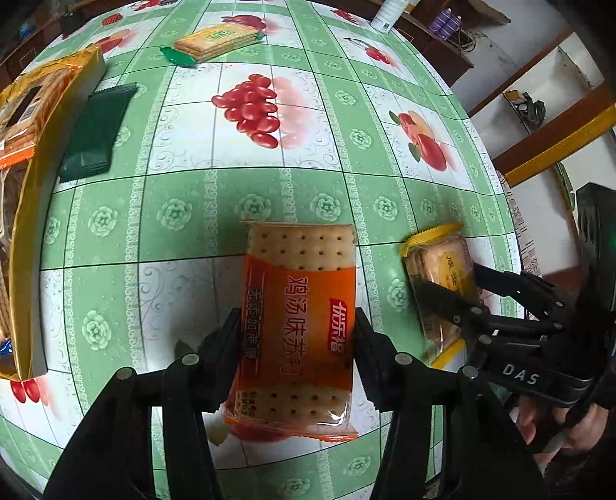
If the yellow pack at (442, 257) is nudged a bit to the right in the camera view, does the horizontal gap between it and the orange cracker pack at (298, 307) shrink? no
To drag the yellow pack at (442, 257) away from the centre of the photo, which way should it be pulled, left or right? right
